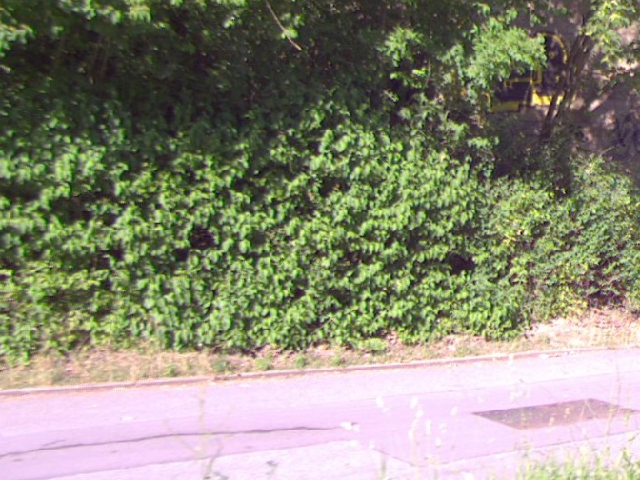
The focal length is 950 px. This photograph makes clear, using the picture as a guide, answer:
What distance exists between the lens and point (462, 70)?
9.61 meters

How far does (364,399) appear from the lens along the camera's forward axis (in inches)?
289

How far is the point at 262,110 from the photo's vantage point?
28.7 ft

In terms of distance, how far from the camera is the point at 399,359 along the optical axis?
29.8ft

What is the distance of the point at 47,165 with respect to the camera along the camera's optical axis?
821cm

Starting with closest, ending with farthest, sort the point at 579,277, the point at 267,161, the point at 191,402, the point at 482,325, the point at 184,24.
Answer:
the point at 191,402 < the point at 267,161 < the point at 184,24 < the point at 482,325 < the point at 579,277

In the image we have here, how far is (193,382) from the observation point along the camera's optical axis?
8.17 meters

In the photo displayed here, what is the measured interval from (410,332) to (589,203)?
2.92m

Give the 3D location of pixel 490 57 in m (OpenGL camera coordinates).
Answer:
(1.65, 1.73, -9.17)

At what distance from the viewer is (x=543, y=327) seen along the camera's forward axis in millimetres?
10454

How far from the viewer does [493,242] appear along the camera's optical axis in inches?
400

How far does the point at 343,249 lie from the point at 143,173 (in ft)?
6.27

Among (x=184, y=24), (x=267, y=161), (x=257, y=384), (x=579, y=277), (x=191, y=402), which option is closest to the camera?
(x=191, y=402)

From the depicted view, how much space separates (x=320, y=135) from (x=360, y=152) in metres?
0.40

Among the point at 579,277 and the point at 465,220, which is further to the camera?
the point at 579,277

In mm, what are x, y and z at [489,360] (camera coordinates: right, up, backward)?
(1685, -1169, -9403)

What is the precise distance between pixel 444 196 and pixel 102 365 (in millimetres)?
3540

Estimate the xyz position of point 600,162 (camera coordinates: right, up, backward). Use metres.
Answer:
(3.60, 0.98, -11.86)

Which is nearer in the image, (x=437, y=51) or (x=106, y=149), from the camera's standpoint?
(x=106, y=149)

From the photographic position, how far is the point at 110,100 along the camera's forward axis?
27.8 feet

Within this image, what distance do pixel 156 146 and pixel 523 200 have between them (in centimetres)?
413

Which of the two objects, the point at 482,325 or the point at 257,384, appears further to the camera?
the point at 482,325

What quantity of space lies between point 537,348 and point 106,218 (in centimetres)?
438
